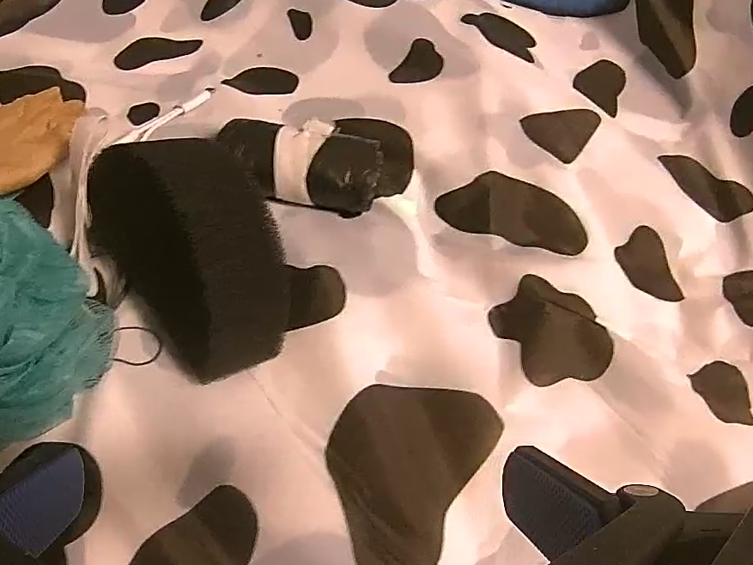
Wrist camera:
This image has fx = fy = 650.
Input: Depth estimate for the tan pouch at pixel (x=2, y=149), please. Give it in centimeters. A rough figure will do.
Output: 32 cm.
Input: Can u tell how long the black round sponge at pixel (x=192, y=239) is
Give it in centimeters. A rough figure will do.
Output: 11 cm.
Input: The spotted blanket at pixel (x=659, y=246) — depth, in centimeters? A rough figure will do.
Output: 34 cm.
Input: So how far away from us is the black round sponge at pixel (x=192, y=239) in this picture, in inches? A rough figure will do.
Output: 9 in.
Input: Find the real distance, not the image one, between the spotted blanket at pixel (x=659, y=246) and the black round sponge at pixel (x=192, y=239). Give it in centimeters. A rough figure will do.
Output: 27 cm.
